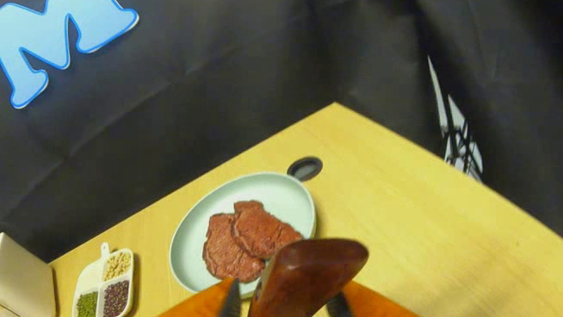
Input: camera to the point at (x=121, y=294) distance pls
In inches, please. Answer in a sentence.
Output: From where the picture was taken, the point at (x=121, y=294) is about 11.4 in away.
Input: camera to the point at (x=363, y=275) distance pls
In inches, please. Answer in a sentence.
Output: From where the picture was taken, the point at (x=363, y=275) is about 8.9 in away.
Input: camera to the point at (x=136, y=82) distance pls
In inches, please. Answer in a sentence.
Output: From where the picture was taken, the point at (x=136, y=82) is about 19.2 in away.
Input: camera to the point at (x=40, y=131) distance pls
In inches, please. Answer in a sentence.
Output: From where the picture was taken, the point at (x=40, y=131) is about 16.9 in away.
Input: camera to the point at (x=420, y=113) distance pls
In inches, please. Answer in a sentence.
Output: From where the picture was taken, the point at (x=420, y=113) is about 24.5 in away.
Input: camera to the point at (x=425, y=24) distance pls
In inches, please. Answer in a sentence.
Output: From where the picture was taken, the point at (x=425, y=24) is about 18.3 in away.
